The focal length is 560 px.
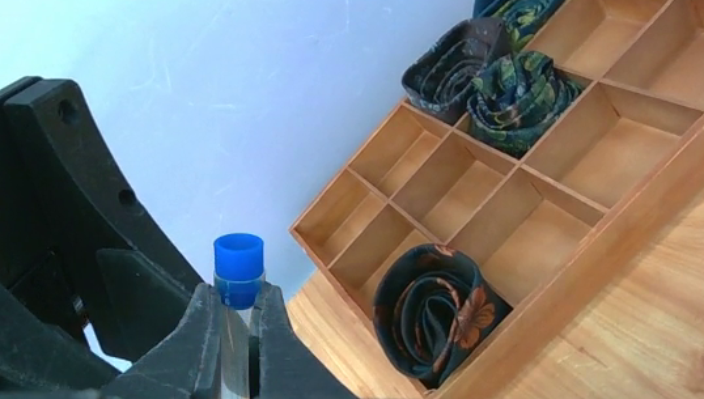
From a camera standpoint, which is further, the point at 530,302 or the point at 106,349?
the point at 530,302

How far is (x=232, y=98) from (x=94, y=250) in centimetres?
39.1

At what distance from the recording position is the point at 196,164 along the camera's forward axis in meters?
0.547

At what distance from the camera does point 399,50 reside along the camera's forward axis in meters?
0.601

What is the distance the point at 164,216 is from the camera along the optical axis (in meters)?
0.553

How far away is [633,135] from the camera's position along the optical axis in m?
0.461

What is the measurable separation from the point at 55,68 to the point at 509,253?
16.00 inches

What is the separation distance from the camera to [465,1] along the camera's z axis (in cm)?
61.5

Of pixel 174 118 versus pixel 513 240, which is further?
pixel 174 118

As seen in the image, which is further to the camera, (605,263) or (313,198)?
(313,198)

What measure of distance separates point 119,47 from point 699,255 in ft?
1.509

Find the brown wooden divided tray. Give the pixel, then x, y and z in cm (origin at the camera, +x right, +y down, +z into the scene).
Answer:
(556, 166), at (15.7, -2.5, 46.9)

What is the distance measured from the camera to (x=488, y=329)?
15.29 inches

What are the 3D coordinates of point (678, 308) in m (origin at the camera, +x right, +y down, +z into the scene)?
(0.200, 0.068, 0.378)

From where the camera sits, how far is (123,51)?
18.69 inches

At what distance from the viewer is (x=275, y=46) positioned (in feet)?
1.765

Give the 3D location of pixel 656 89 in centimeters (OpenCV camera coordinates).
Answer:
(22.8, -8.3, 47.1)

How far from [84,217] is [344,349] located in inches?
15.35
